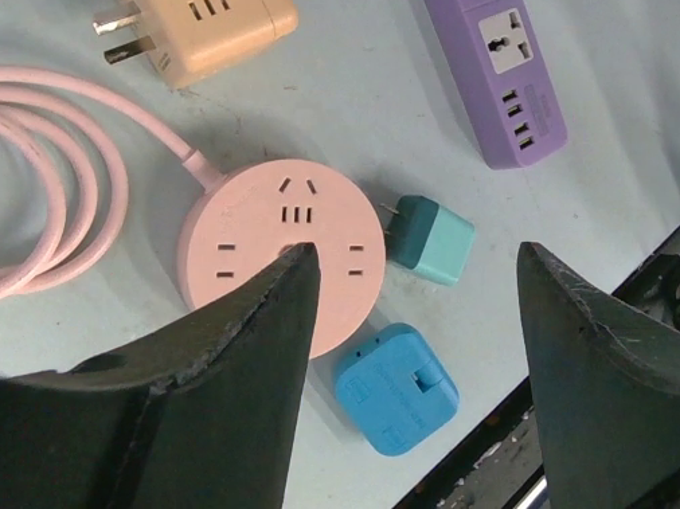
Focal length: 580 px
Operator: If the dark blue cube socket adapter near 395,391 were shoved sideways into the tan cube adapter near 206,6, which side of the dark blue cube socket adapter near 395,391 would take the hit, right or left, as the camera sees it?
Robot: left
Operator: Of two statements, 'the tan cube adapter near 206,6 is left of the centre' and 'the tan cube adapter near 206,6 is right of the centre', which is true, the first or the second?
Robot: the first
